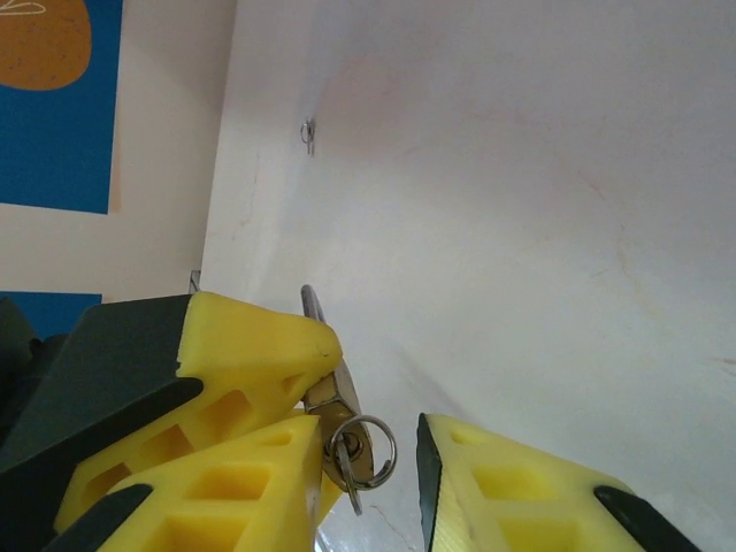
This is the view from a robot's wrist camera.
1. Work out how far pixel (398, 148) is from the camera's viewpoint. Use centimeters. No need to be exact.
24 cm
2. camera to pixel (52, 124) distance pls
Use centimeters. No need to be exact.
57 cm
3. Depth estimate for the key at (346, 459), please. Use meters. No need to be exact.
0.11 m
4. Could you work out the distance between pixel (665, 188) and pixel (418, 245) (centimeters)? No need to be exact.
11 cm
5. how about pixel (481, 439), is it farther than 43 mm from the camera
Yes
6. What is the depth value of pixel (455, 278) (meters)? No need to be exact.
0.20 m
